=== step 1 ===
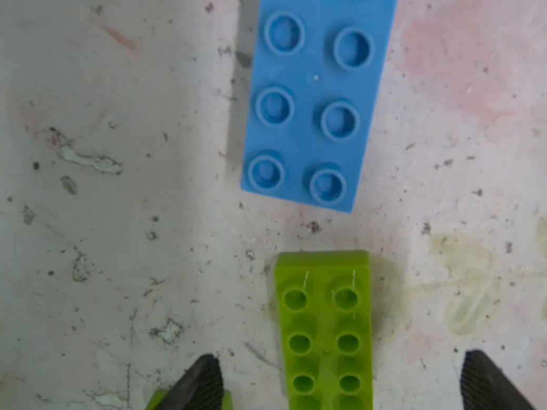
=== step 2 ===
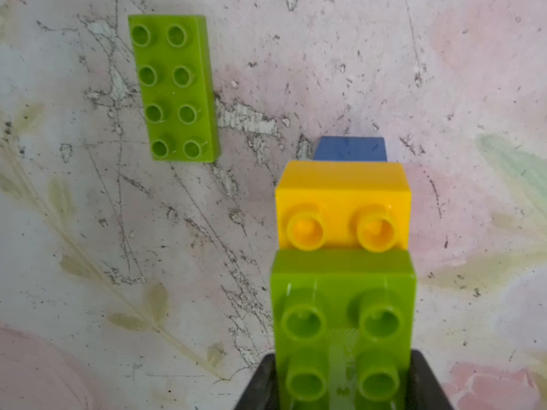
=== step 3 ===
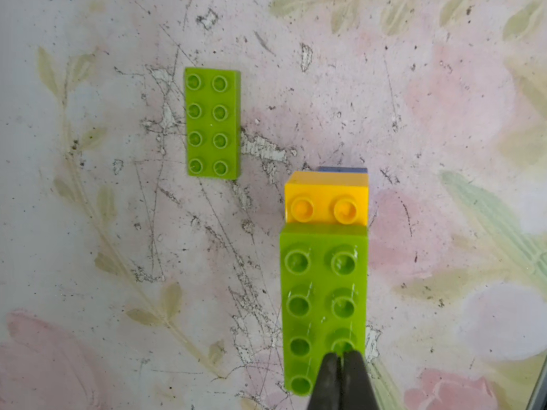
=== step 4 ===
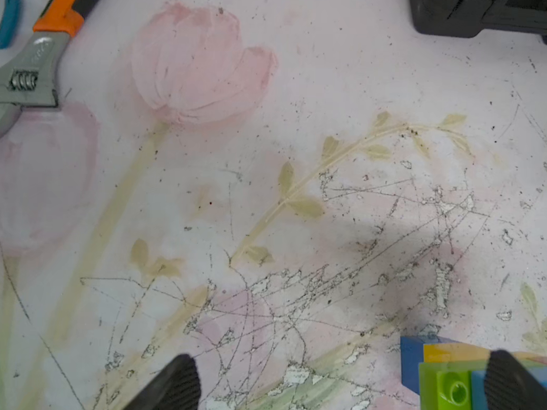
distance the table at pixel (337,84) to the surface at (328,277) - 16 cm
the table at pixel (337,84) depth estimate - 31 cm
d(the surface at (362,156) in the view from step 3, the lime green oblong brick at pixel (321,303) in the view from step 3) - 12 cm
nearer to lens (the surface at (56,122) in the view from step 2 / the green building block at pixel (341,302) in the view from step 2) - the green building block at pixel (341,302) in the view from step 2
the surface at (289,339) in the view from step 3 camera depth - 13 cm
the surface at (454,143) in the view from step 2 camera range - 16 cm
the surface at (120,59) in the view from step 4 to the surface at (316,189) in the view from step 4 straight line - 18 cm
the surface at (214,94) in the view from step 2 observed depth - 18 cm
